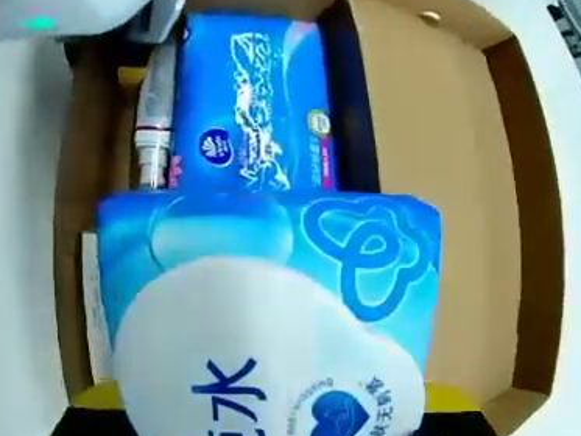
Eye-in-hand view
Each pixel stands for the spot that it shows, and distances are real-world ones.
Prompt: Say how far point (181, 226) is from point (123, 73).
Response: ~16.8 centimetres

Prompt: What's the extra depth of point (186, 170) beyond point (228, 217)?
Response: ~9.7 centimetres

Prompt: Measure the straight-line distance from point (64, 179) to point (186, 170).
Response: ~6.5 centimetres

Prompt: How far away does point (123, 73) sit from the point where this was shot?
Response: ~18.0 centimetres

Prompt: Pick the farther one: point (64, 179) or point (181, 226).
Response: Point (64, 179)

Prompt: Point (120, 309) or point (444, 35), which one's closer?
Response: Point (120, 309)

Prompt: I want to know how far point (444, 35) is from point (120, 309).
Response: ~27.6 centimetres

